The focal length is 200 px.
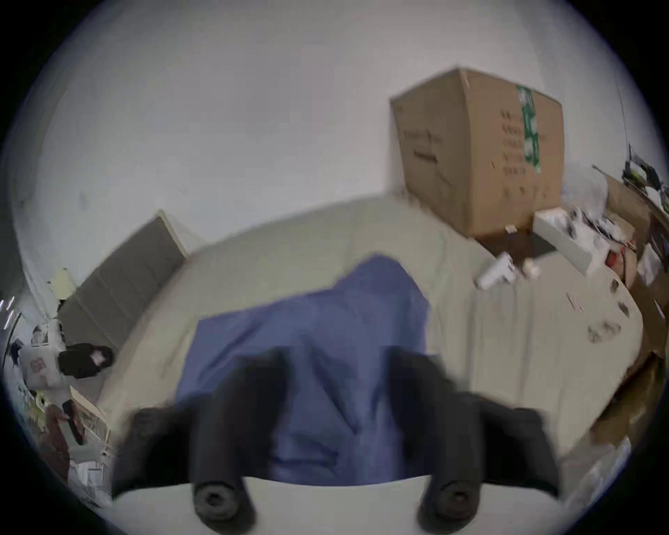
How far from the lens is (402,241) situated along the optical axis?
63.2 centimetres

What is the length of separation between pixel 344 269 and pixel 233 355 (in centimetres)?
38.6

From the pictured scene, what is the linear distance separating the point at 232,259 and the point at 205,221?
18.32 inches

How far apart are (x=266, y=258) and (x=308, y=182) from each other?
49.4cm

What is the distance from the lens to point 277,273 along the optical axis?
664 mm

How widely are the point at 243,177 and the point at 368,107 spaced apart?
76.1 cm

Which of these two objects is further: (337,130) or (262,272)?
(337,130)

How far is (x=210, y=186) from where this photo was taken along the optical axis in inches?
37.45

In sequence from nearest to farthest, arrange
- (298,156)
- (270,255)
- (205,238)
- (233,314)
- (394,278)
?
(394,278) < (233,314) < (270,255) < (298,156) < (205,238)

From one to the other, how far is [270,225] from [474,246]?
1.02 m

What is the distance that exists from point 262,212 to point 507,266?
1.15 m

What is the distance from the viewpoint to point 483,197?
0.46m

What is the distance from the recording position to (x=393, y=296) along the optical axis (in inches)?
16.72

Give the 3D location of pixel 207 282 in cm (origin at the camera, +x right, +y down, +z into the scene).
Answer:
(-56.7, 6.8, 76.5)

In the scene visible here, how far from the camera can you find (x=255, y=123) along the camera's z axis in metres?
0.79

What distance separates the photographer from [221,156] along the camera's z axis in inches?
33.93

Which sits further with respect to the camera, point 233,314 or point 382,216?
point 382,216

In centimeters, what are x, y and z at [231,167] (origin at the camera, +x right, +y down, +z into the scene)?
(-56.3, -55.4, 90.4)

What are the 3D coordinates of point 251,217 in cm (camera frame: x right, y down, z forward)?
(-49.1, -29.9, 108.8)

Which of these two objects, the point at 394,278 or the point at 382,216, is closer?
the point at 394,278

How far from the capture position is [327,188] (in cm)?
102.4

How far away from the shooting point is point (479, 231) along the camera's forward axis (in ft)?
1.71

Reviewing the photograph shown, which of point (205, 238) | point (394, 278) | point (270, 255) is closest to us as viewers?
point (394, 278)
